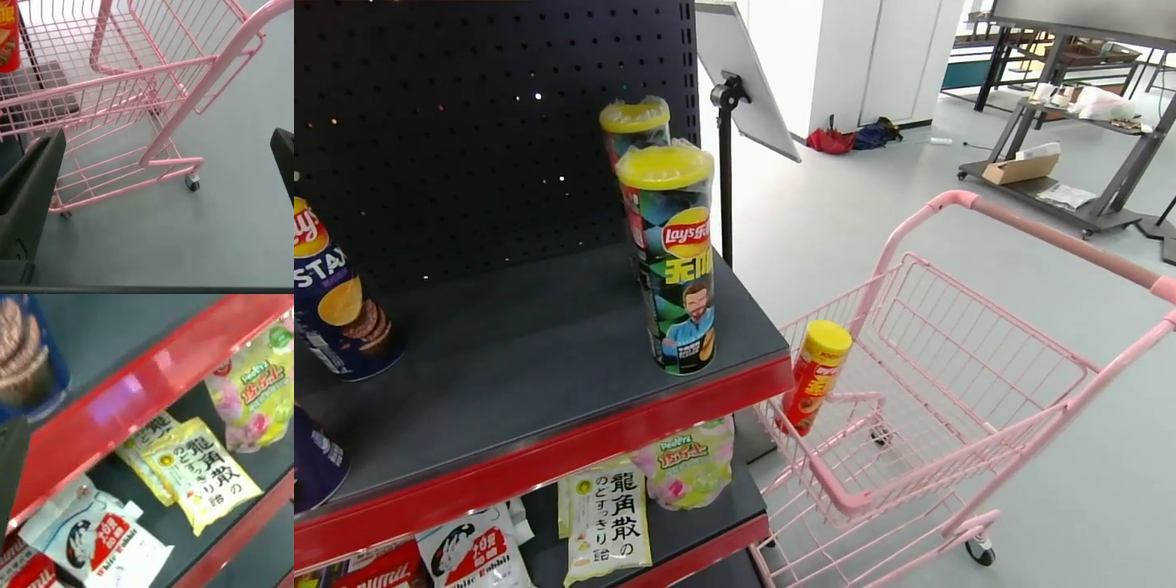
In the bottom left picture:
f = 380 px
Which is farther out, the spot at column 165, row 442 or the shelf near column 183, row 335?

the spot at column 165, row 442

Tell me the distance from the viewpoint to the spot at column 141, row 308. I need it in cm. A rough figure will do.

Estimated at 27 cm.

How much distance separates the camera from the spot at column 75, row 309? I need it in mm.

290 mm.

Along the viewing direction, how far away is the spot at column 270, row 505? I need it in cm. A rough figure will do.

The depth is 64 cm.

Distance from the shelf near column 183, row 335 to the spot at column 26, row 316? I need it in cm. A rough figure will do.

I'd say 11 cm.

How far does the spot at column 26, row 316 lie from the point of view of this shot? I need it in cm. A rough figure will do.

It's about 19 cm away.

